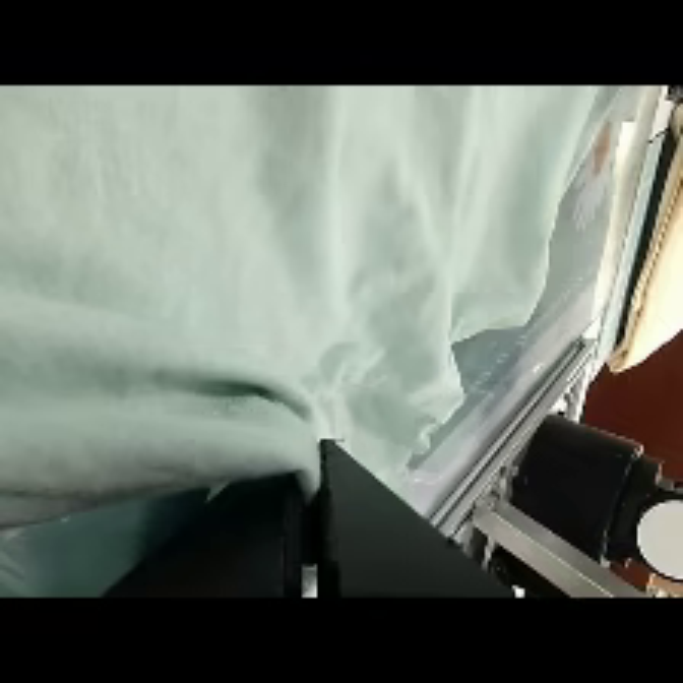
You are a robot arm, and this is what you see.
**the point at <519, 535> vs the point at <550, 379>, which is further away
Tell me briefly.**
Looks like the point at <550, 379>.

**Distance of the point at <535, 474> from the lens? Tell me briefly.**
About 525 mm from the camera.

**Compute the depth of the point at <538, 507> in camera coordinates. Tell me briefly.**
Maybe 516 mm.

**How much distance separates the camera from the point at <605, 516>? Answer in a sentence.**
I'd say 489 mm.

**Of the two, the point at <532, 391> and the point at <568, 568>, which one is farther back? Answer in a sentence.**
The point at <532, 391> sits farther back.

